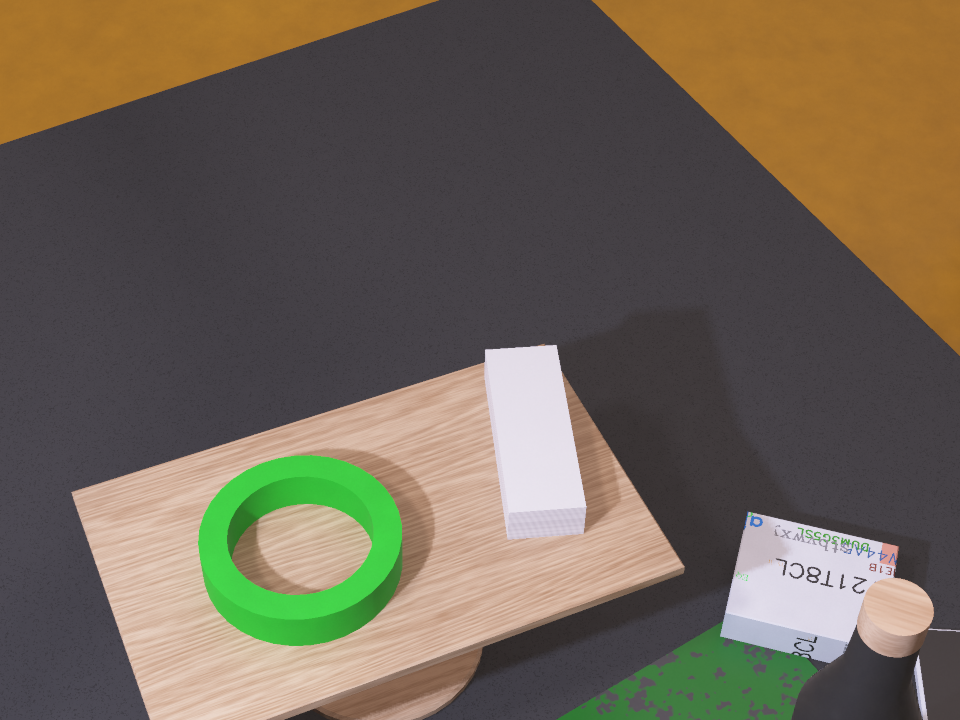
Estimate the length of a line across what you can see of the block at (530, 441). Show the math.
Real span ≈ 4.4 cm
Endpoints: (494, 447), (572, 436)
Span in pixels = √((572 - 494)² + (447 - 436)²) = 79 px
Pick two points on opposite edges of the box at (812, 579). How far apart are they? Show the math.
Real span ≈ 8.0 cm
Endpoints: (795, 654), (824, 529)
Span in pixels = √((824 - 795)² + (654 - 529)²) = 128 px
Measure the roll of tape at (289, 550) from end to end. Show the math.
Real span ≈ 10.4 cm
Endpoints: (199, 550), (402, 550)
Span in pixels = 402 - 199 = 203 px
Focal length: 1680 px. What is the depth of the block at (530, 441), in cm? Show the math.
Depth = focal length × real span / span in pixels = 1680 × 4.4 / 79 = 93.6 cm
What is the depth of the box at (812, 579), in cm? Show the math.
Depth = focal length × real span / span in pixels = 1680 × 8.0 / 128 = 105.0 cm
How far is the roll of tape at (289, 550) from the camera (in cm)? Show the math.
Depth = focal length × real span / span in pixels = 1680 × 10.4 / 203 = 86.1 cm
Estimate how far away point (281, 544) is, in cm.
90.0
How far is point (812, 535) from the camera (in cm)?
100.9
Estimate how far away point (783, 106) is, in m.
2.808
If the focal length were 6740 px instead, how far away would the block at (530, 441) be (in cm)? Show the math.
Depth = focal length × real span / span in pixels = 6740 × 4.4 / 79 = 375.4 cm
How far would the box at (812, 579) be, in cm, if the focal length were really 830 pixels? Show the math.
Depth = focal length × real span / span in pixels = 830 × 8.0 / 128 = 51.9 cm
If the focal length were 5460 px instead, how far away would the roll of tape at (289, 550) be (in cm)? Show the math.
Depth = focal length × real span / span in pixels = 5460 × 10.4 / 203 = 279.7 cm
